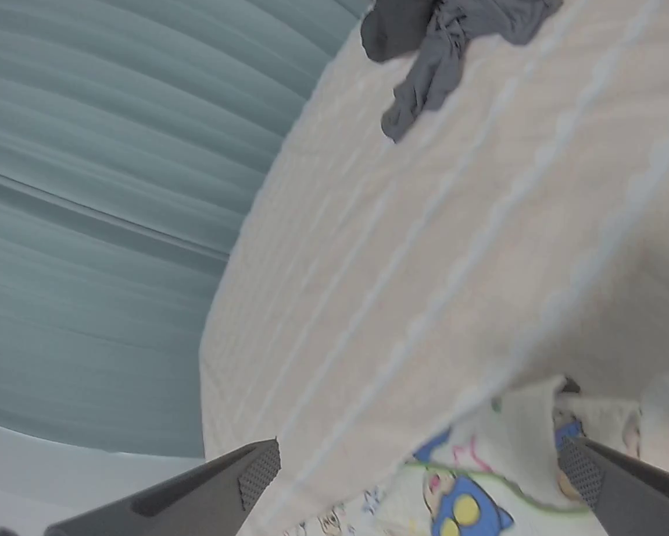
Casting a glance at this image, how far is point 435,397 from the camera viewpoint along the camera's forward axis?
200mm

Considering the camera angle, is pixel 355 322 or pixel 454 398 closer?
pixel 454 398

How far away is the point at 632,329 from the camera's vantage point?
0.10 metres

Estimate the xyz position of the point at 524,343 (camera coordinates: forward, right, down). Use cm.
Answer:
(15.3, 11.3, 4.5)

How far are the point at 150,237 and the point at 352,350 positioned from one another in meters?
1.29

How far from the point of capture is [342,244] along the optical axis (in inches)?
15.71

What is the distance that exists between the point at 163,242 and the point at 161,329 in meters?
0.48

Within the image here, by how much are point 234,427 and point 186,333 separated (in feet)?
3.60

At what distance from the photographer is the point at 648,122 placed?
11.0cm

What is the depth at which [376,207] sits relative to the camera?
1.162 ft

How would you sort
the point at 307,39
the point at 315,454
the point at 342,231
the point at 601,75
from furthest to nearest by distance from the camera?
the point at 307,39, the point at 342,231, the point at 315,454, the point at 601,75

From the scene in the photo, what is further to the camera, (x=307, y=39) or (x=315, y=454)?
(x=307, y=39)

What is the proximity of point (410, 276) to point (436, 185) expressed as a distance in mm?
91

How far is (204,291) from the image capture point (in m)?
1.47

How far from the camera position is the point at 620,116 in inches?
5.06

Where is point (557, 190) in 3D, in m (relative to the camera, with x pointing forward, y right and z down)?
(0.160, 0.143, -0.055)

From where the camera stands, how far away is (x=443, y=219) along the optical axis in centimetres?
24.9

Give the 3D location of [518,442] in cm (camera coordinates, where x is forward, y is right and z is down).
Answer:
(9.7, 7.4, 7.4)

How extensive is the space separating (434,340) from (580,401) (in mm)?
128

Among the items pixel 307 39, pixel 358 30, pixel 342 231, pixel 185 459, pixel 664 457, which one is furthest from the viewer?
pixel 185 459

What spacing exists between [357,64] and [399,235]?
55.1cm

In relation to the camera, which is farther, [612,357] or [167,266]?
[167,266]

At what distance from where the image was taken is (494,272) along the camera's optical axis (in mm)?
188
